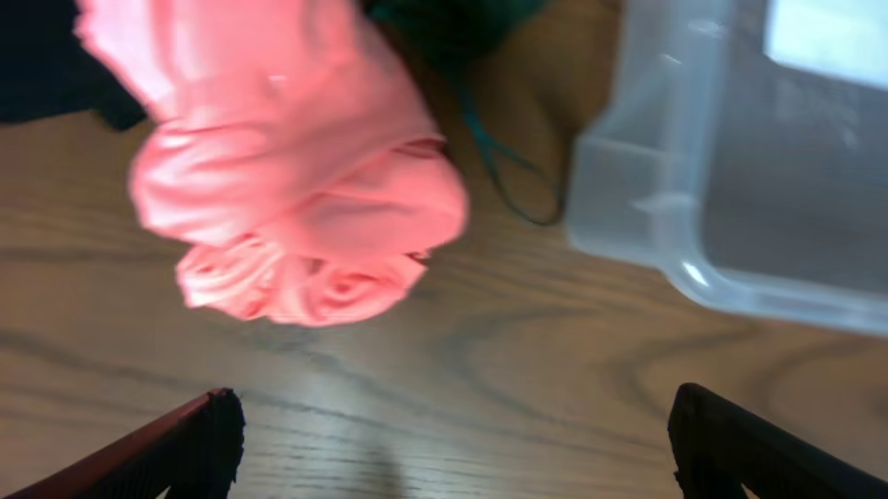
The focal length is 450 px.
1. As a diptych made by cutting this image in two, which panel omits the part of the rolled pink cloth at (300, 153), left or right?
right
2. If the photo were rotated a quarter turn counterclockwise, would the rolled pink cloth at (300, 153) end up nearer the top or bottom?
bottom
